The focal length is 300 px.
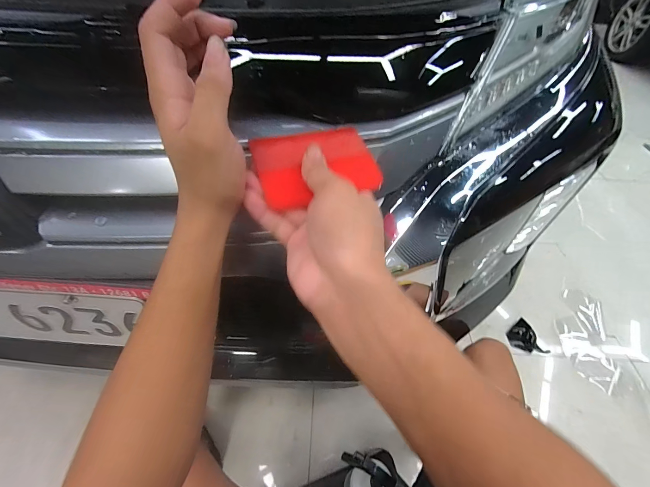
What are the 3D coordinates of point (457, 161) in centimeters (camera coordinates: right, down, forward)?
(14.6, -9.0, 33.5)

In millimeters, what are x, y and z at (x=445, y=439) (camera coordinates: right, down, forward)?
(69, 112, 174)

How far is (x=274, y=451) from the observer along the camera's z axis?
3.010 feet

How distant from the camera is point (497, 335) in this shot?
1.229m

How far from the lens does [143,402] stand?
0.223m

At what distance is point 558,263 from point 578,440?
0.785 m

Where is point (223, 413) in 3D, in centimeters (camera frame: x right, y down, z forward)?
(-33.6, 56.2, 100.3)

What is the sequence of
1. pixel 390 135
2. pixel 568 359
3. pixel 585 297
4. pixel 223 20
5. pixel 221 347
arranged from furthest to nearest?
pixel 585 297, pixel 568 359, pixel 221 347, pixel 390 135, pixel 223 20

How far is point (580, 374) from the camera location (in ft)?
3.745

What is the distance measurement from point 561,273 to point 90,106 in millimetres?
1798

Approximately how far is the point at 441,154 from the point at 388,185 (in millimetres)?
73

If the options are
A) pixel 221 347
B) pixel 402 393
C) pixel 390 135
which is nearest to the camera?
pixel 402 393

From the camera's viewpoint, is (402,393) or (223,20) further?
(223,20)

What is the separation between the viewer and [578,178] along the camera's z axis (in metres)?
0.527

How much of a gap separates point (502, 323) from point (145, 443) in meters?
1.330

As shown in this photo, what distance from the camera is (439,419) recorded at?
0.570ft

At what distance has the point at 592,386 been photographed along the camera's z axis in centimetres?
110.0

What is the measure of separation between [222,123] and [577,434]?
57.27 inches

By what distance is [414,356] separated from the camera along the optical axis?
179 mm

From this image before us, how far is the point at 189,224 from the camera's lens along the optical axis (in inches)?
9.10

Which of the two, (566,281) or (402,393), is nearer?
(402,393)

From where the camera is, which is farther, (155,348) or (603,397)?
(603,397)

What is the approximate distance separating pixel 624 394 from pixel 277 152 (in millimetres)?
1511
